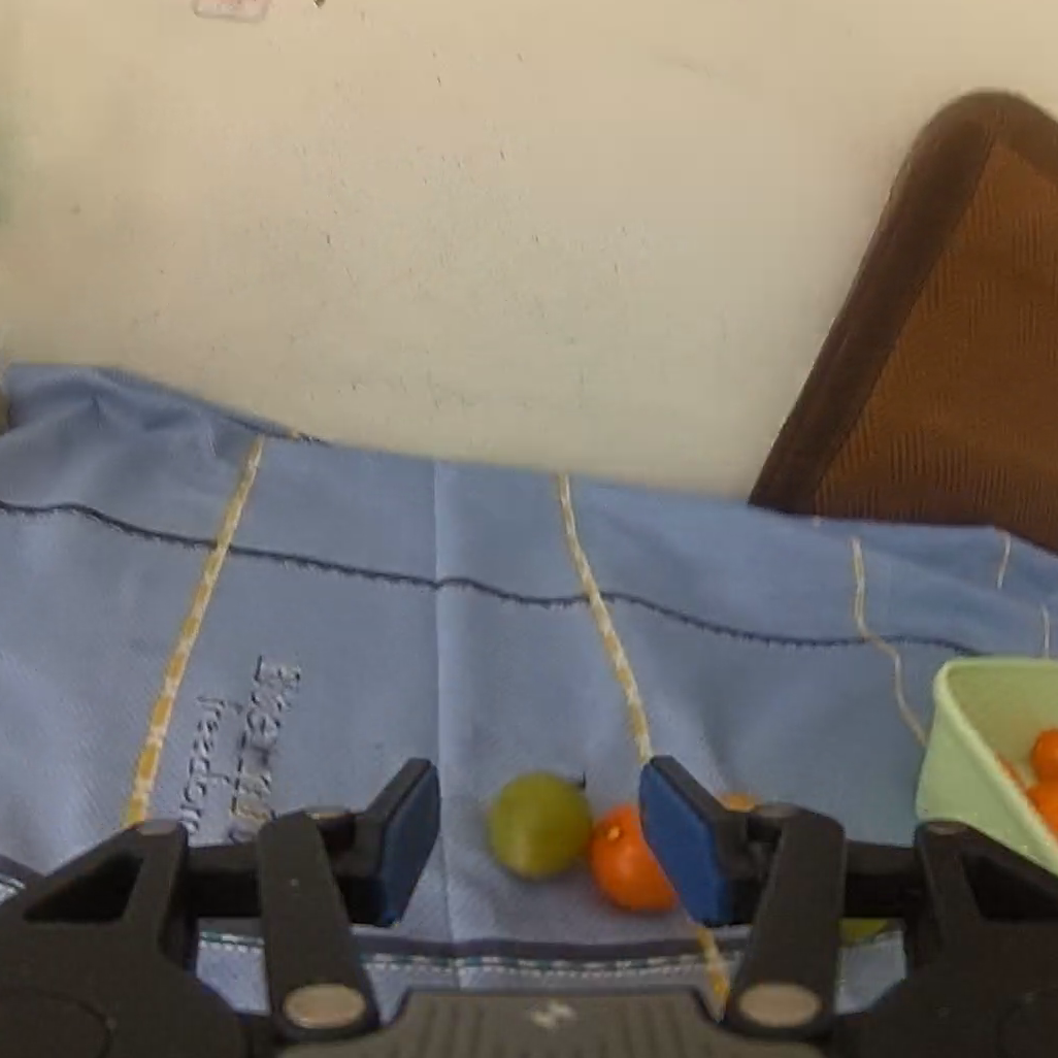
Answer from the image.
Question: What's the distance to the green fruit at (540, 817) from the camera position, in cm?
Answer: Depth: 19.3 cm.

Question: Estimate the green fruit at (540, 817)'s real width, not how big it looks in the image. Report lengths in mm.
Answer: That'd be about 27 mm.

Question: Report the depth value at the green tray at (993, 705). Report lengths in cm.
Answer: Approximately 29.1 cm.

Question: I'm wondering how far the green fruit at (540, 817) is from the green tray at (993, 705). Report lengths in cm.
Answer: Looks like 21.7 cm.

